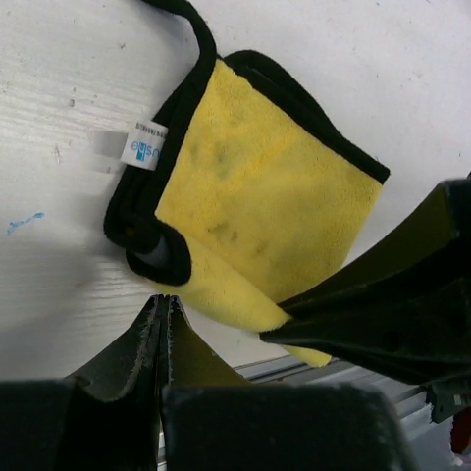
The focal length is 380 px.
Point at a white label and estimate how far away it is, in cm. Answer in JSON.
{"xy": [146, 137], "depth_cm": 17.3}
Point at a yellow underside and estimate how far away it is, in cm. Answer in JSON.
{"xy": [269, 208], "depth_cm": 21.6}
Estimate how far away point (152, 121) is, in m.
0.180
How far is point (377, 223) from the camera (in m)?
0.294
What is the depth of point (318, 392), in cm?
3.3
